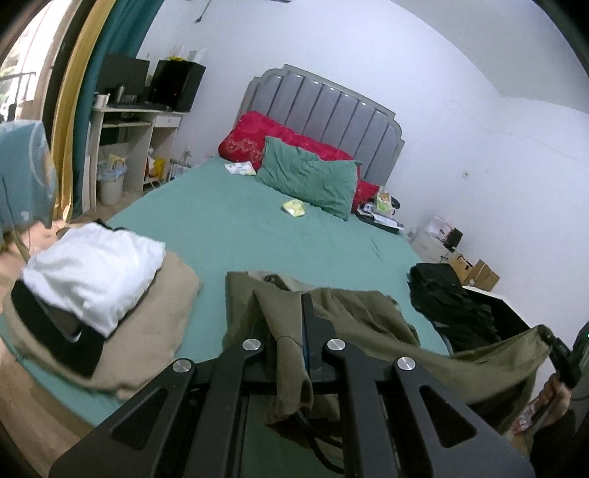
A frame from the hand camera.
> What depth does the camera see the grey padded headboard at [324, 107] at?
1.593 m
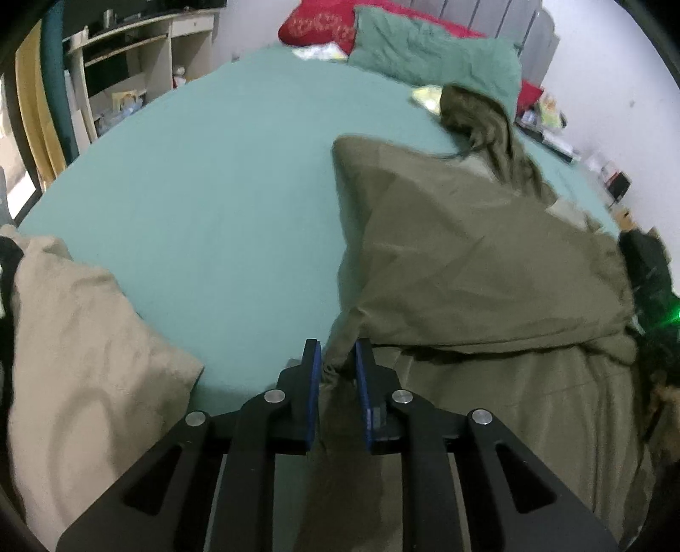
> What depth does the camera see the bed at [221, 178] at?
0.217 m
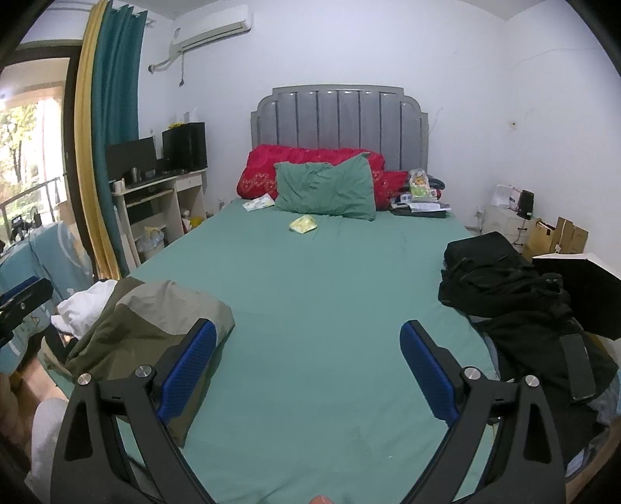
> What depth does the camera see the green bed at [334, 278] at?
0.686 m
